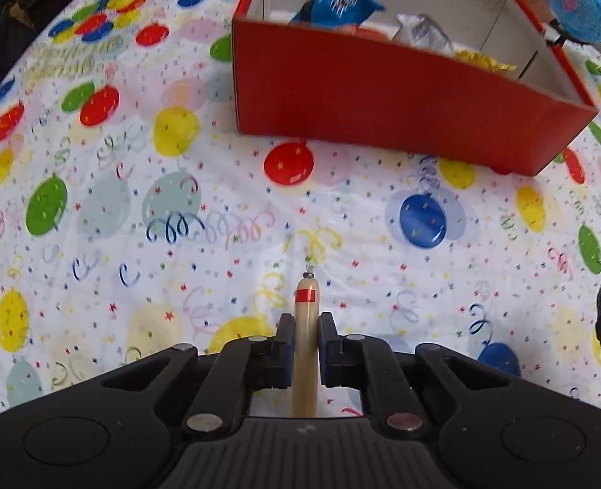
camera range to the thin sausage stick at <305, 347>: 144 mm.
foreground pick, the tablecloth at <95, 219> vs the surface at <515, 176>: The tablecloth at <95, 219>.
d(the tablecloth at <95, 219>, the thin sausage stick at <305, 347>): 181 mm.
camera-nearest of the surface at <582, 296> and the surface at <155, 309>: The surface at <155, 309>.
depth reading for the surface at <284, 347>: 109 mm.
Distance (the surface at <78, 334>, the surface at <284, 347>): 165 mm.
the surface at <75, 309> range from camera: 193 mm.
